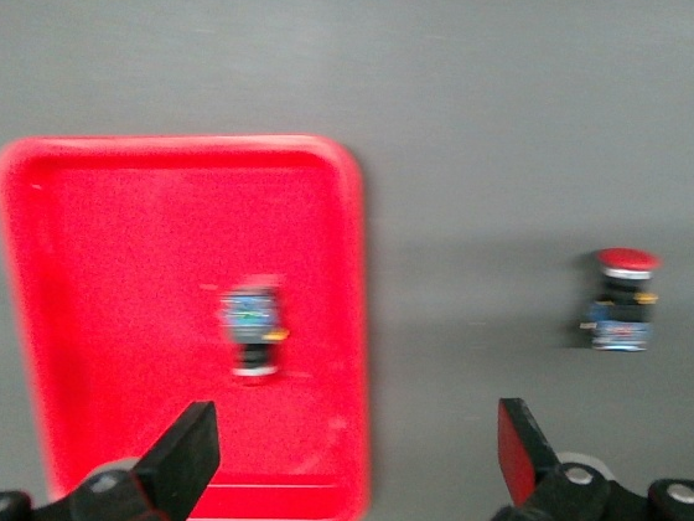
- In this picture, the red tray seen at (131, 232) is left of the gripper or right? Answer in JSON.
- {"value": "left"}
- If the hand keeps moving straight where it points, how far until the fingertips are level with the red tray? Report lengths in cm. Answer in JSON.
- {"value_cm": 22.0}
